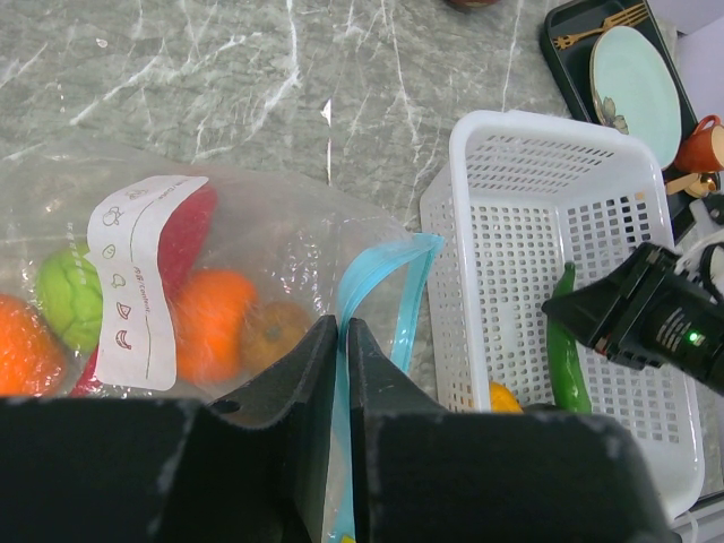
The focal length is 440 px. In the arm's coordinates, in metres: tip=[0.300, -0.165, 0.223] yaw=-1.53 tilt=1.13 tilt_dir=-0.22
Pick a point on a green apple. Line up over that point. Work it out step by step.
Green apple: pixel (70, 298)
Where the gripper would land: (246, 338)
Gap right in the image ≈ -0.093 m
Gap up in the image ≈ 0.019 m
Image right, in the arm's axes = (cos(yaw), sin(yaw)) = (cos(-1.53), sin(-1.53)) = (0.041, -0.999)
Image up, in the arm's axes = (-sin(yaw), cos(yaw)) = (0.999, 0.041)
Move = gap right · image right + gap up · image up = -0.093 · (0.041, -0.999) + 0.019 · (0.999, 0.041) = (0.015, 0.094) m
Target = tip + move = (0.300, -0.165) + (0.015, 0.094) = (0.315, -0.071) m
Length of the move = √(0.015² + 0.094²) = 0.095 m
Lined up before moving (within 0.02 m)? 0.095 ≥ 0.02, so no
